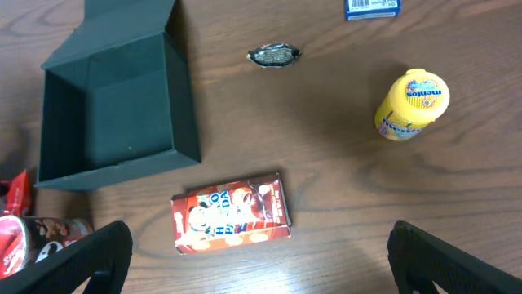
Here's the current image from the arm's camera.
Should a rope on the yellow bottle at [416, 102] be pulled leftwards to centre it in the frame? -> yes
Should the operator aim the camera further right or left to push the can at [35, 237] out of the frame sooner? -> right
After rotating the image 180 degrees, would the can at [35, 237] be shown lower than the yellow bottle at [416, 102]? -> no
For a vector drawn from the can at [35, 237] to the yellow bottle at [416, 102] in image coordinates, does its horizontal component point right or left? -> right
